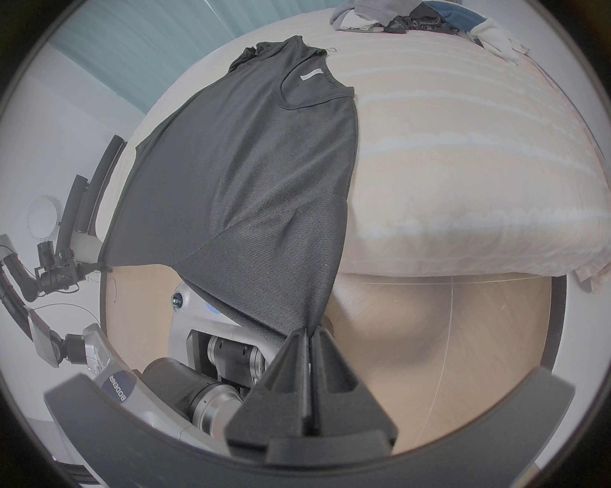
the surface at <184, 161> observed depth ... 21 cm
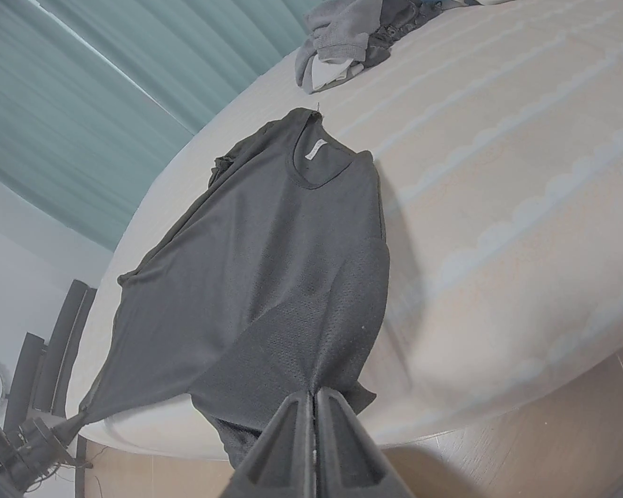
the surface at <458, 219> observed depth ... 15 cm
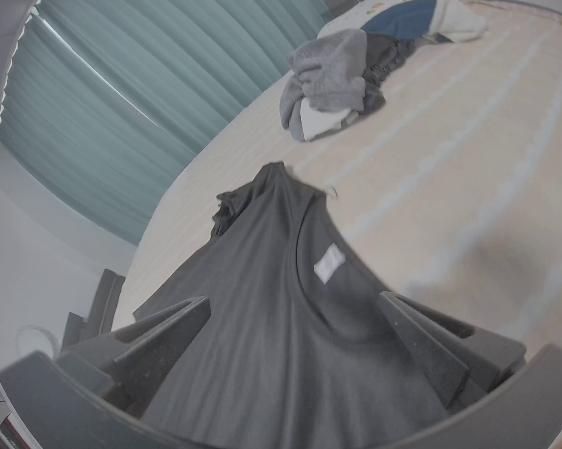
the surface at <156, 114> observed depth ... 118 cm
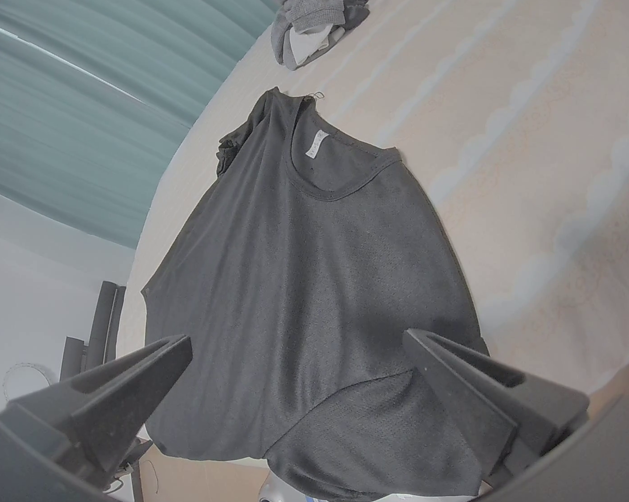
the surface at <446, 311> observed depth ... 11 cm
